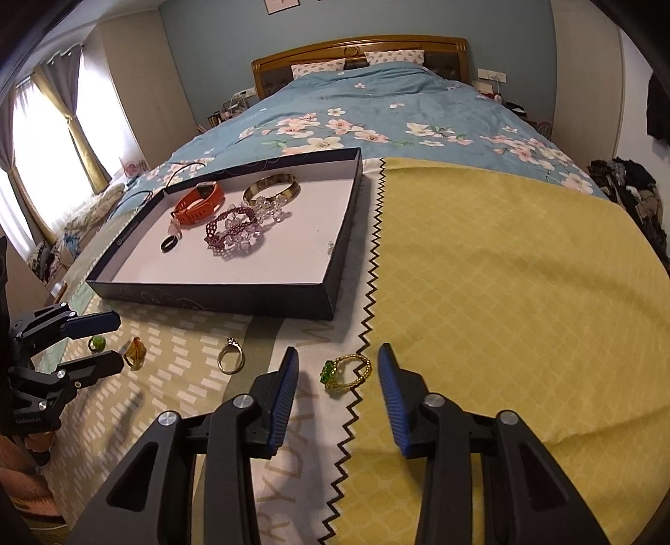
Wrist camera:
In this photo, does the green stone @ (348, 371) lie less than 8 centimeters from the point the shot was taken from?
Nope

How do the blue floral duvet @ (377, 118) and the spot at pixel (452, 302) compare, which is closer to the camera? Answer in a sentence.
Looking at the blue floral duvet @ (377, 118) and the spot at pixel (452, 302), what sits nearer the lens is the spot at pixel (452, 302).

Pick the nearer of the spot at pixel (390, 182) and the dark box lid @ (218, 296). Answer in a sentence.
Of the spot at pixel (390, 182) and the dark box lid @ (218, 296), the one in front from the camera's view is the dark box lid @ (218, 296).

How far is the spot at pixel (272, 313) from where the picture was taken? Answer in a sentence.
The spot at pixel (272, 313) sits 15.2 centimeters from the camera.

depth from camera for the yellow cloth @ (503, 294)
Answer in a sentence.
The z-distance from the camera to the yellow cloth @ (503, 294) is 13.5 centimeters.

